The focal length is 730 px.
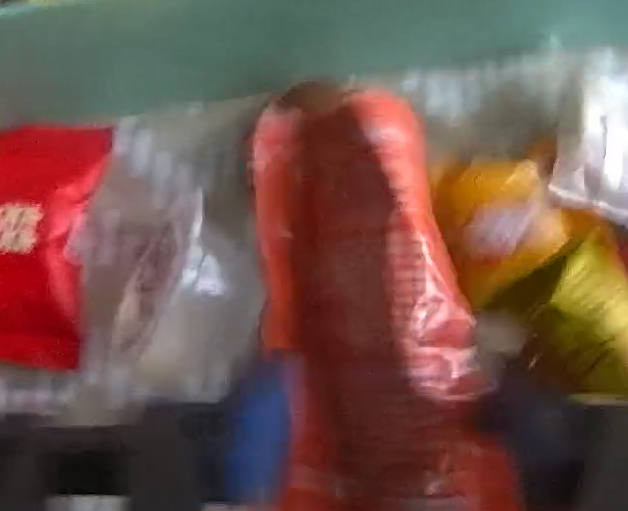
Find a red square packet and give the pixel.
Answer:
(15, 249)

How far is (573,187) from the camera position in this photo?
0.191 meters

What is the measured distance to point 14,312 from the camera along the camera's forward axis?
187 mm

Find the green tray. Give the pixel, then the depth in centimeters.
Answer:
(409, 23), 21.2 centimeters

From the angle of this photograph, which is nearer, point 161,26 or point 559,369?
point 559,369

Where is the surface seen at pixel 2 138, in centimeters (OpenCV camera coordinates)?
(-9.8, -3.5, 21.1)

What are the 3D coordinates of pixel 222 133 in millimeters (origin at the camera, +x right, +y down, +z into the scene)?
(-29, -38, 225)

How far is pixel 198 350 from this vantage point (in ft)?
0.652

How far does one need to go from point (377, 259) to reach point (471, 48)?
11.2 centimetres

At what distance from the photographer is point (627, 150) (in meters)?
0.191

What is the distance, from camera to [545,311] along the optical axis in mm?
167

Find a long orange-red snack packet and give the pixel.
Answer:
[367, 288]

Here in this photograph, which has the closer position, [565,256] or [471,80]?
[565,256]

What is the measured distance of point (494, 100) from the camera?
0.236 meters

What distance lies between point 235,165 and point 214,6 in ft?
0.169

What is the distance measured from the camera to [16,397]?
7.52 inches

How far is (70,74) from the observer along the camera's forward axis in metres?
0.201

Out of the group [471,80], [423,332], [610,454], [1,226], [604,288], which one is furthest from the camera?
[471,80]

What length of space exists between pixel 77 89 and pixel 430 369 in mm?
136

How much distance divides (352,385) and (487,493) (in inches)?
1.37
